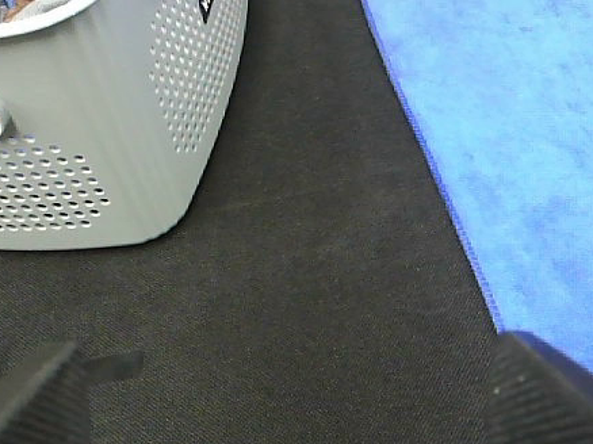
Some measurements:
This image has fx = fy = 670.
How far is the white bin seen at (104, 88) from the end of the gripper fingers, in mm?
Estimated at 269 mm.
